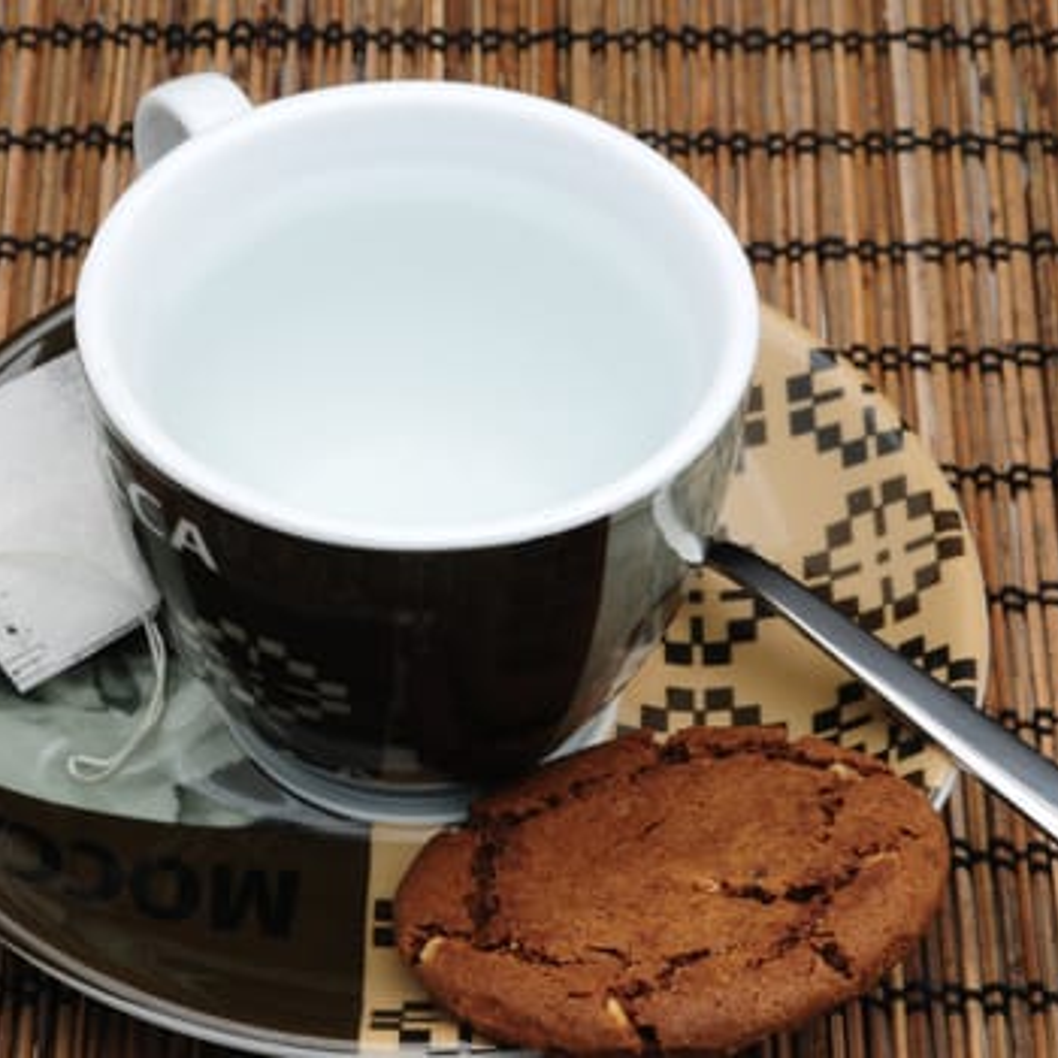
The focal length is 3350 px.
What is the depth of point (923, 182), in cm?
55.5
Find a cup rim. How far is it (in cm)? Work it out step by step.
Pixel: (415, 536)
Edges: (77, 318), (754, 337)
Size in pixels = √((754 - 77)² + (337 - 318)²) = 677 px
Real size ≈ 8.1 cm
Depth = focal length × real size / size in pixels = 3350 × 8.1 / 677 = 40.1 cm
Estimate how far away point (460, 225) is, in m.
0.440
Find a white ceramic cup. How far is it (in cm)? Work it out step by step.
Pixel: (409, 409)
Edges: (355, 89), (476, 778)
Size in pixels = √((476 - 355)² + (778 - 89)²) = 700 px
Real size ≈ 9.0 cm
Depth = focal length × real size / size in pixels = 3350 × 9.0 / 700 = 43.1 cm
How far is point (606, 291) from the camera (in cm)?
43.4
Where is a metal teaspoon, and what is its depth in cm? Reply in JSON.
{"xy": [977, 742], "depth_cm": 42.7}
